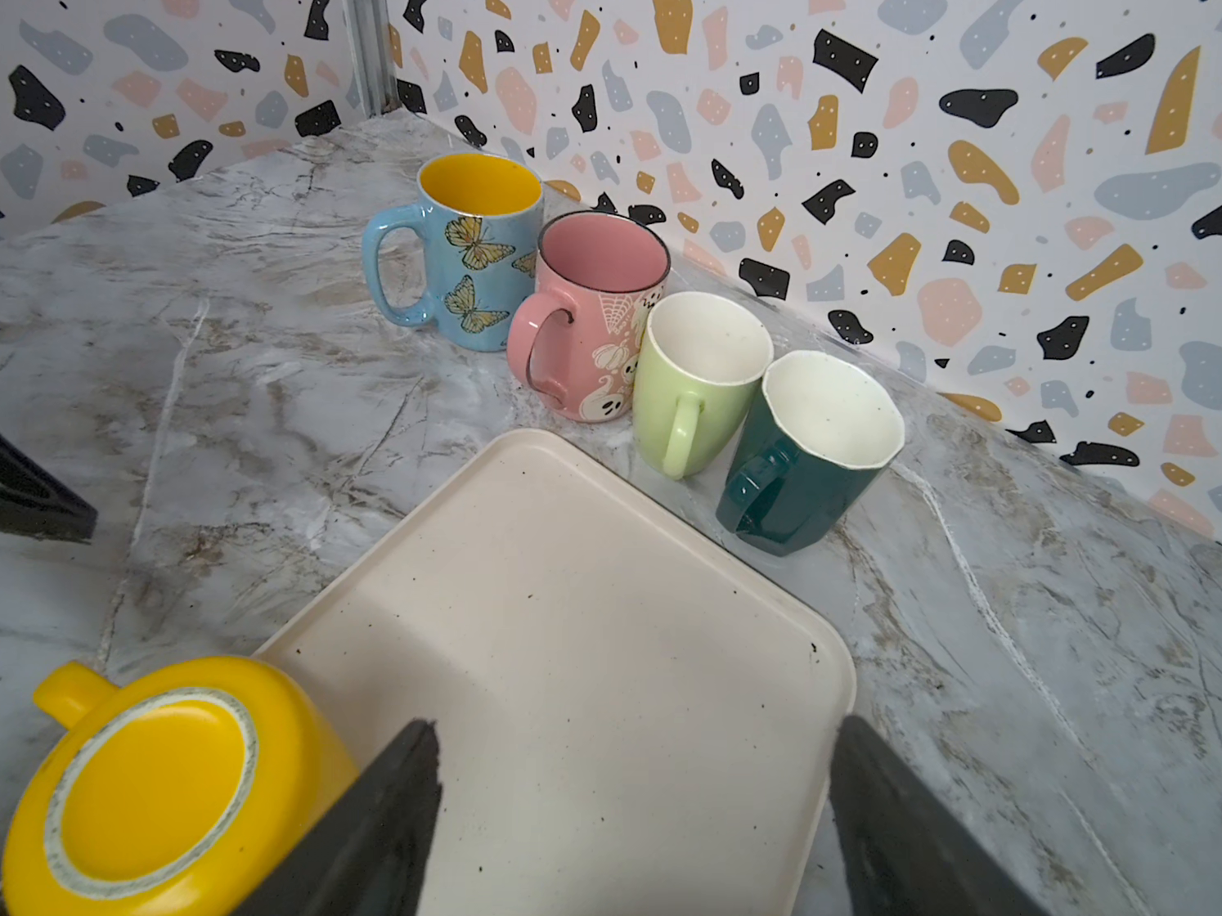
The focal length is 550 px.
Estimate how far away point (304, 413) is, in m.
0.379
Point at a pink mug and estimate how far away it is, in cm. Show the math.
Pixel: (575, 343)
Edge pixels: (529, 297), (643, 332)
Span in pixels = √((643 − 529)² + (332 − 297)²) = 119 px
Actual span ≈ 7.6 cm
Distance from the camera = focal length × actual span / span in pixels = 550 × 7.6 / 119 = 35.1 cm
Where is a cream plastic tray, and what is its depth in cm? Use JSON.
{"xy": [635, 690], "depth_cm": 30.4}
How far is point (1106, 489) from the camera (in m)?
0.490
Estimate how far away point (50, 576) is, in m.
0.288
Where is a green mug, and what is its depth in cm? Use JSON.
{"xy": [706, 356], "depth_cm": 39.1}
